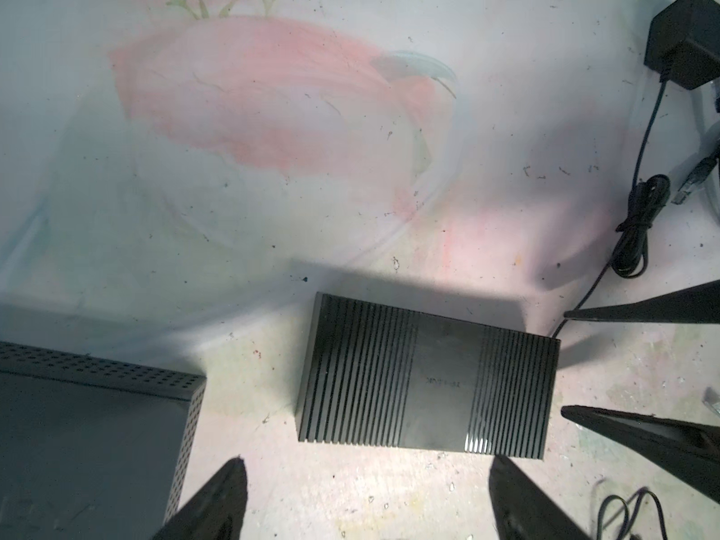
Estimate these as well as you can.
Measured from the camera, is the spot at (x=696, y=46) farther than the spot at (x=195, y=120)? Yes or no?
yes
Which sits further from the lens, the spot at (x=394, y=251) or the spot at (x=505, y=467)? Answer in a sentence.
Between the spot at (x=505, y=467) and the spot at (x=394, y=251), the object deeper in the scene is the spot at (x=394, y=251).
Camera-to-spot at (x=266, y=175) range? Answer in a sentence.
The estimated depth of the spot at (x=266, y=175) from the camera is 6.6 in.
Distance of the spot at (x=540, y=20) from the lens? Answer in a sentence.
The distance between the camera and the spot at (x=540, y=20) comes out to 8.3 in.
